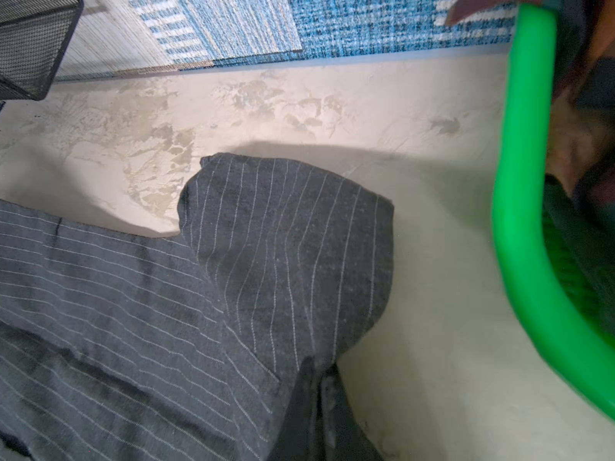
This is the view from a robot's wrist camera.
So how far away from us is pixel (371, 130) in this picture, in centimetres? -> 23.2
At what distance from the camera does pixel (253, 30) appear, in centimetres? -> 29.7
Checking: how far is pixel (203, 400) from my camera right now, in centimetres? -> 18.4
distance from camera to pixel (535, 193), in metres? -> 0.094
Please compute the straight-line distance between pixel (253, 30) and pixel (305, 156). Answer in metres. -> 0.169
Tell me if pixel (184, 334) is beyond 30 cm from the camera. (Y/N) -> N
